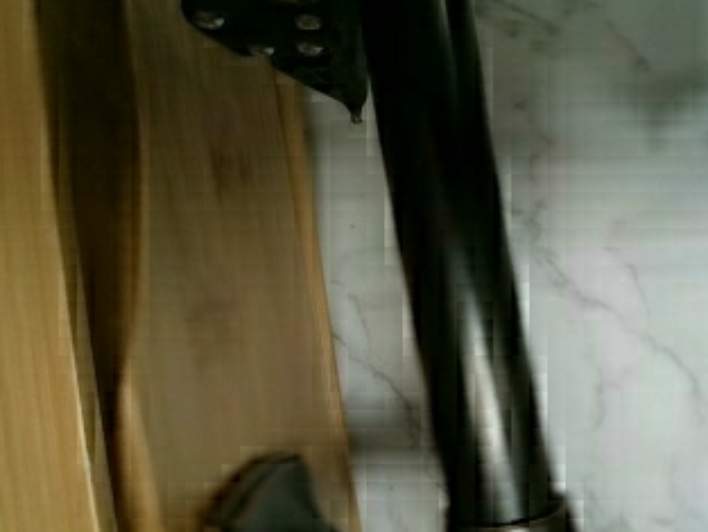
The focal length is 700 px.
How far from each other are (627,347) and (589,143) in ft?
0.204

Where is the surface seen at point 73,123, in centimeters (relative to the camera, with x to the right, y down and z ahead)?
(-4.2, -2.1, 10.8)

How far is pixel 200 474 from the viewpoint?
0.132 meters

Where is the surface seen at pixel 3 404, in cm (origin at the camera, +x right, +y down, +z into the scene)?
(-4.9, 1.9, 10.2)

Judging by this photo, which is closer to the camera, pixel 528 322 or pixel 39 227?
pixel 39 227

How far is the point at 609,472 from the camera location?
8.11 inches

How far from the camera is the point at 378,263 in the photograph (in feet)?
0.732

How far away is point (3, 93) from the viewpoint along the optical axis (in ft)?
0.334

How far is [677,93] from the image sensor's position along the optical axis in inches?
7.86

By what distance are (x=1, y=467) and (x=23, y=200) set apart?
3.7cm

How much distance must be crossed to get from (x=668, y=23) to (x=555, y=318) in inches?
3.68

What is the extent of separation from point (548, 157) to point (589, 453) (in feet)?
0.297

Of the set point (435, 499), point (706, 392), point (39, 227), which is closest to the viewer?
point (39, 227)

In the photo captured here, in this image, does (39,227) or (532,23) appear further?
(532,23)

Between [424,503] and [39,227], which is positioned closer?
[39,227]

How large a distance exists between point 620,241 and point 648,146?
29 mm

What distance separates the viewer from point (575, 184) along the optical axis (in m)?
0.207

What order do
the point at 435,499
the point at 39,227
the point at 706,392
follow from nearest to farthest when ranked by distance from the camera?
1. the point at 39,227
2. the point at 706,392
3. the point at 435,499

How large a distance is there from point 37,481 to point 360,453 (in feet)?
0.447

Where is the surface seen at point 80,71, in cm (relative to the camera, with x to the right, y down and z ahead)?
(-4.2, -3.0, 11.2)

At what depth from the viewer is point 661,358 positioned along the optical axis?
7.94 inches

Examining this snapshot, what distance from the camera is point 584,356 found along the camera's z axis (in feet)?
0.680

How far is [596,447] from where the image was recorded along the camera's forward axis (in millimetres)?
207
